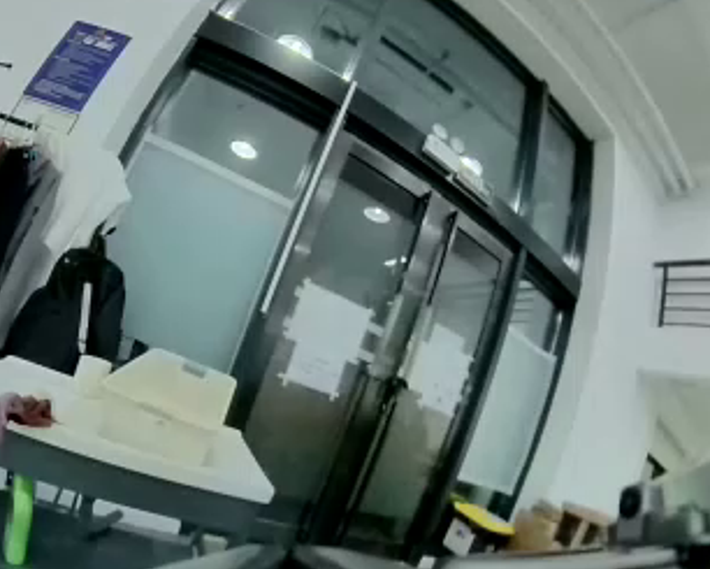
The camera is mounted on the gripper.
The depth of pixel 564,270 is 3.10 m.
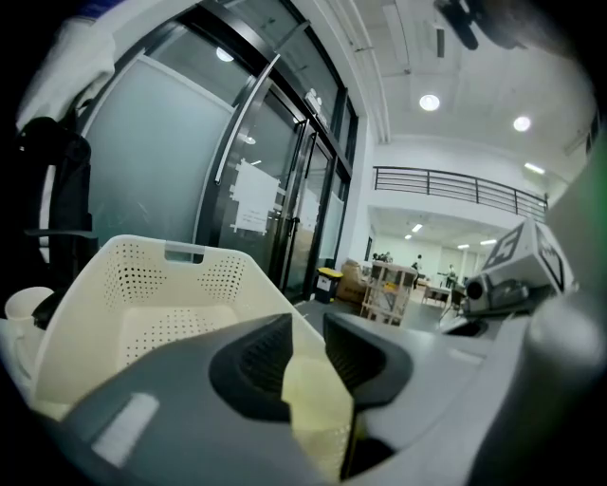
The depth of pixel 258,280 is 0.25 m.
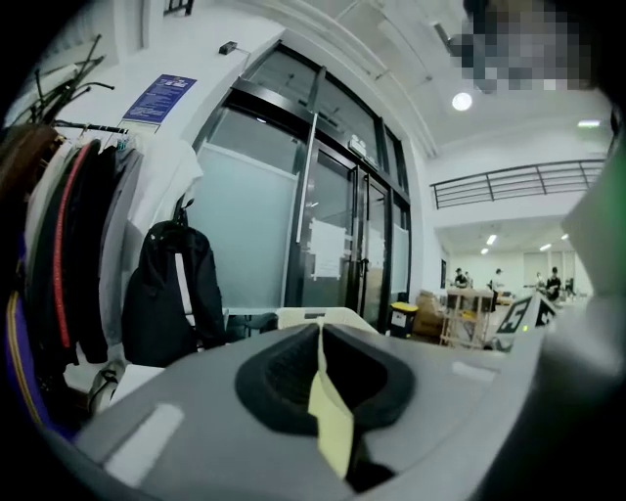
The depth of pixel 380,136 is 2.58 m.
